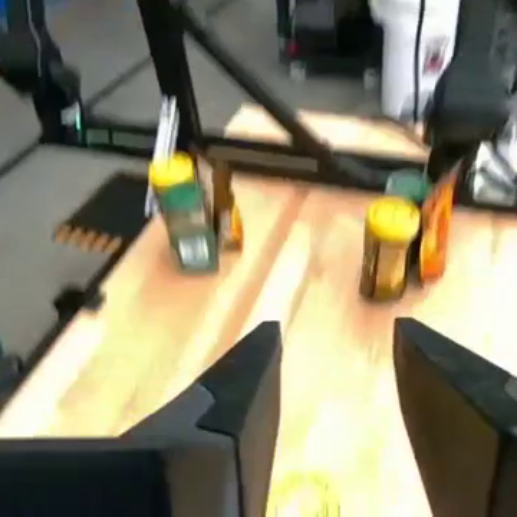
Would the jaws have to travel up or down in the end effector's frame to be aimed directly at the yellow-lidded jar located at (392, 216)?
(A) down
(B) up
(A) down
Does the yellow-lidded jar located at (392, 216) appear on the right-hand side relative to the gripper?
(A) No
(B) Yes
(B) Yes
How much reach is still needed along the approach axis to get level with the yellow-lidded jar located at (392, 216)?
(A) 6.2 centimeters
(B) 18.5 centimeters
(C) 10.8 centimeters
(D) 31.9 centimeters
(D) 31.9 centimeters
